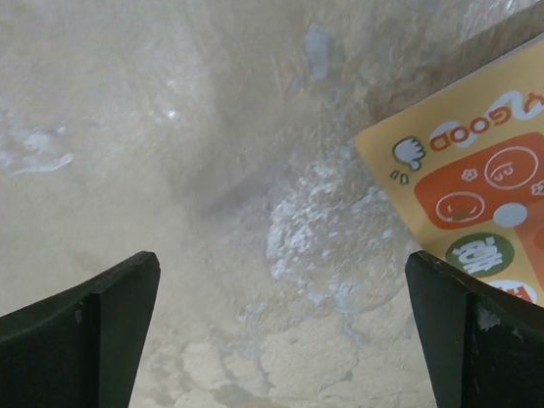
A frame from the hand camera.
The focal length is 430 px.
left/right shift for the spiral-bound notebook at [533, 166]:
74 mm right
end effector approach offset of the spiral-bound notebook at [533, 166]:
8 mm
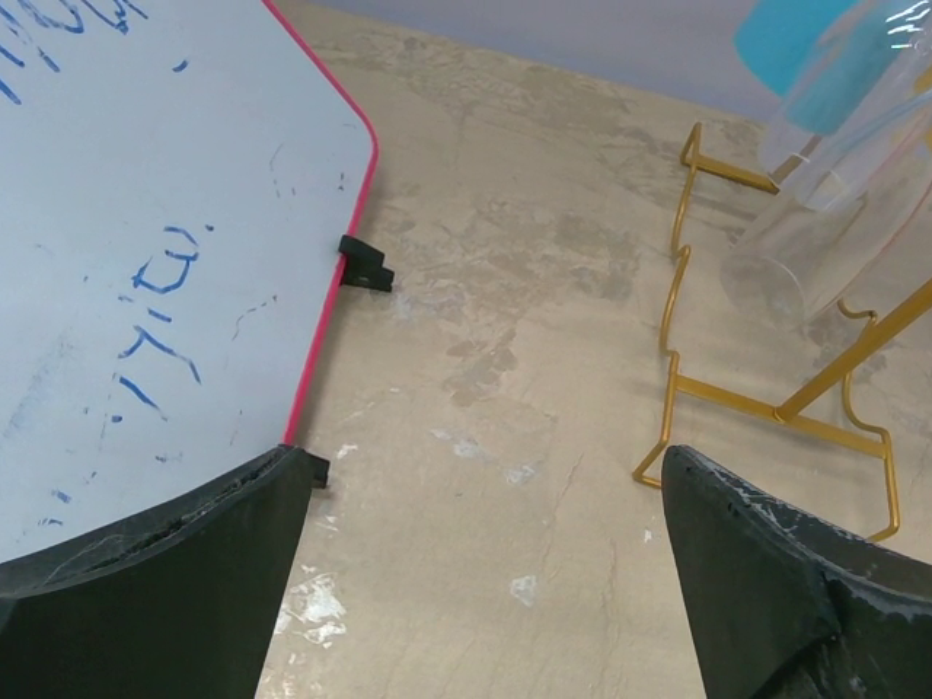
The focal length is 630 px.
left/right shift for the whiteboard at [136, 152]:
175 mm left
end effector approach offset of the whiteboard at [136, 152]:
193 mm
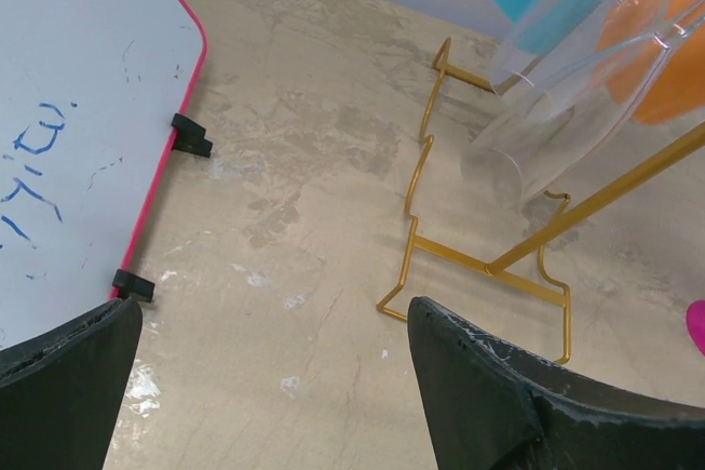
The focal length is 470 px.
left/right shift for the whiteboard at [14, 71]:
169 mm left
end effector approach offset of the whiteboard at [14, 71]:
187 mm
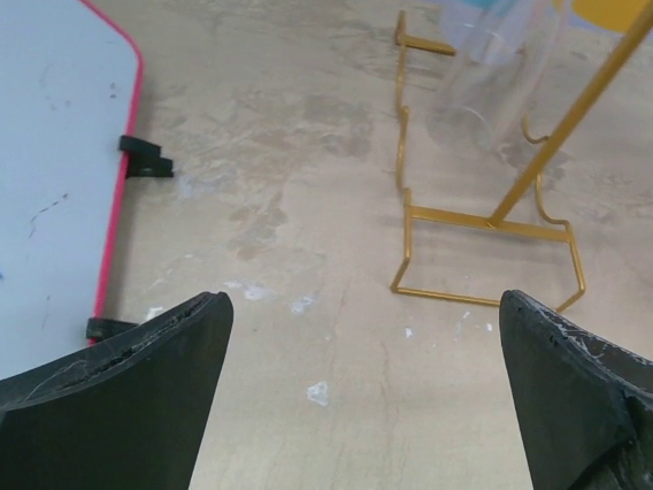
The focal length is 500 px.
left/right shift for the whiteboard at [17, 67]:
241 mm left
end effector approach offset of the whiteboard at [17, 67]:
214 mm
